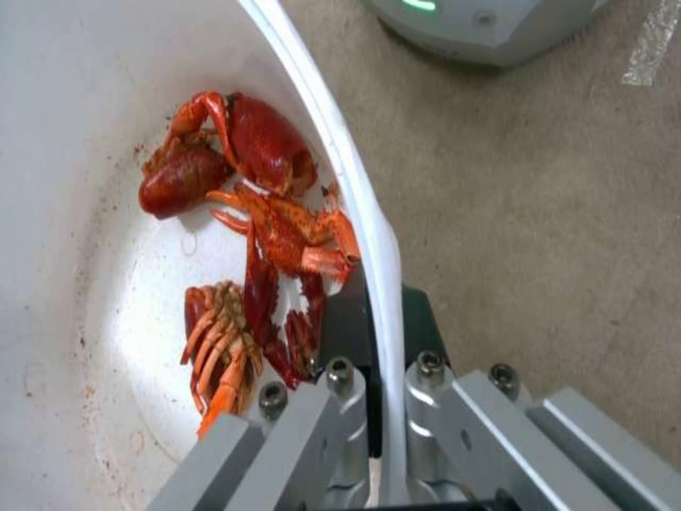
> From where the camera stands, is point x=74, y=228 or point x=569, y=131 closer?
Point x=74, y=228
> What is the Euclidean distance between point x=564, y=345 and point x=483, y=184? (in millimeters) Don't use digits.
Two hundred seventy-four millimetres
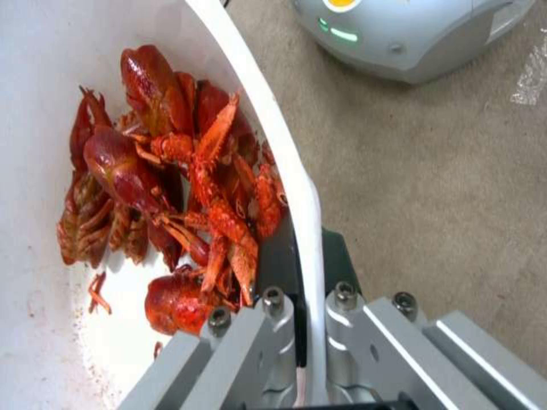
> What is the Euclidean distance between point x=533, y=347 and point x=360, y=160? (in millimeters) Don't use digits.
Four hundred seventy millimetres
